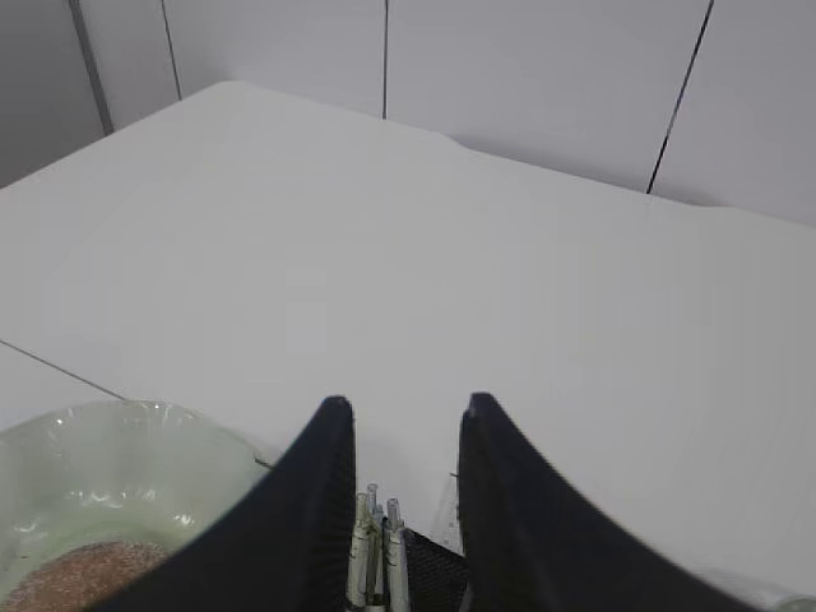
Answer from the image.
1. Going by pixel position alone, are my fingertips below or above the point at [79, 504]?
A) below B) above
B)
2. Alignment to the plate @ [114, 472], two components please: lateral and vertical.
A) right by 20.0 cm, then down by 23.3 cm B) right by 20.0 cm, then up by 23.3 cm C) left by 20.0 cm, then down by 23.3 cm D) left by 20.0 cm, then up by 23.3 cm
C)
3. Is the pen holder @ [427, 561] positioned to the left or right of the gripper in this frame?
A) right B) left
A)
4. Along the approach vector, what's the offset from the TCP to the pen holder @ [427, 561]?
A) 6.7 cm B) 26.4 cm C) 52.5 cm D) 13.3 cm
D)
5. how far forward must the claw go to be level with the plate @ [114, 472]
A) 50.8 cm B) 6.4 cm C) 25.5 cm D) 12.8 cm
C)
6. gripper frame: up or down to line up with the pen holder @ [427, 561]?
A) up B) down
B)
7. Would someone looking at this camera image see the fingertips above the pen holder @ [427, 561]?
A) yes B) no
A)
